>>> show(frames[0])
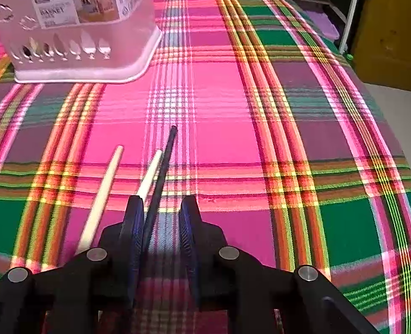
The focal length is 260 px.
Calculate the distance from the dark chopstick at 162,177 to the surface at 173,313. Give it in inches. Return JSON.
{"estimate_in": 3.0}
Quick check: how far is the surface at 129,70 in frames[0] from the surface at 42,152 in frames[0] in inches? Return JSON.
{"estimate_in": 3.8}
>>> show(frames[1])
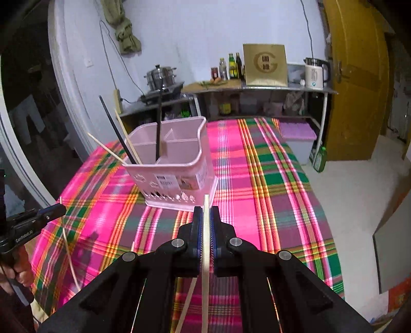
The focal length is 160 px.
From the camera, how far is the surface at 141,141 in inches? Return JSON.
{"estimate_in": 11.6}
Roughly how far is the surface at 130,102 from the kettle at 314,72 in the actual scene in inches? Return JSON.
{"estimate_in": 63.6}
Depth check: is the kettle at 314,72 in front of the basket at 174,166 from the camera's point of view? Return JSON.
{"estimate": false}
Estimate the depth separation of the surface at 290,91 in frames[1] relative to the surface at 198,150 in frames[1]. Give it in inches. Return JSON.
{"estimate_in": 33.1}
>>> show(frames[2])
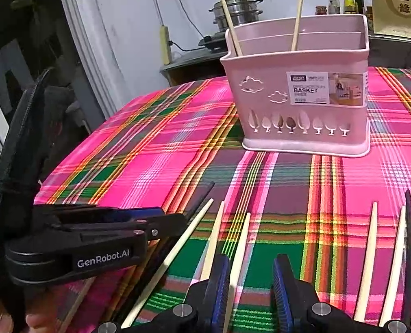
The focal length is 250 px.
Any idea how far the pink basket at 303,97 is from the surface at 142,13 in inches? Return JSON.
{"estimate_in": 51.8}
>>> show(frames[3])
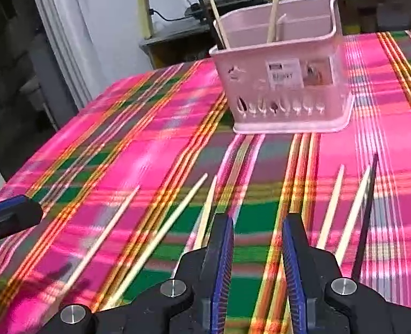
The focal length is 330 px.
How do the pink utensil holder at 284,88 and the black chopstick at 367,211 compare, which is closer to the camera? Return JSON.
{"estimate": "black chopstick"}
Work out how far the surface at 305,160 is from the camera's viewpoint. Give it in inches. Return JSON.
{"estimate_in": 12.6}
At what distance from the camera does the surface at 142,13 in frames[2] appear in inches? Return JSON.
{"estimate_in": 45.8}
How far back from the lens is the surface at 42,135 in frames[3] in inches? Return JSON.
{"estimate_in": 113.9}
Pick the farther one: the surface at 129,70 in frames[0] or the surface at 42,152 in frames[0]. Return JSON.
{"estimate": "surface at 129,70 in frames[0]"}
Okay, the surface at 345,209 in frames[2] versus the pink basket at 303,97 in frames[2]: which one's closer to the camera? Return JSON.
{"estimate": "surface at 345,209 in frames[2]"}
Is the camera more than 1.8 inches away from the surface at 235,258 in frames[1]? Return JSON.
{"estimate": true}
